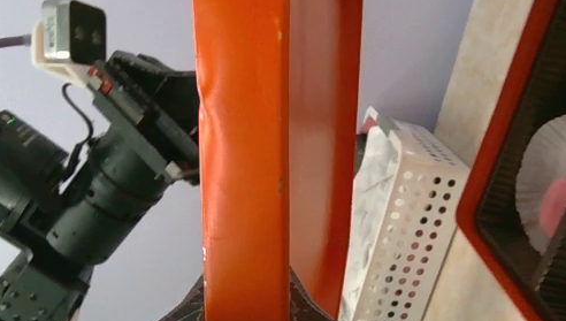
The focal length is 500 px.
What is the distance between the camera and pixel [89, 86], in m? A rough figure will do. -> That's 0.32 metres.
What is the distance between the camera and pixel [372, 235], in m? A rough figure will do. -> That's 0.54 metres.
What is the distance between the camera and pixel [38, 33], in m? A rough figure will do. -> That's 0.33 metres.
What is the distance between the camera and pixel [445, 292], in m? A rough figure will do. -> That's 0.52 metres.
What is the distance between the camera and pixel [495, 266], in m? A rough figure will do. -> That's 0.34 metres.
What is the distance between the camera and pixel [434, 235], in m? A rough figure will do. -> That's 0.53 metres.
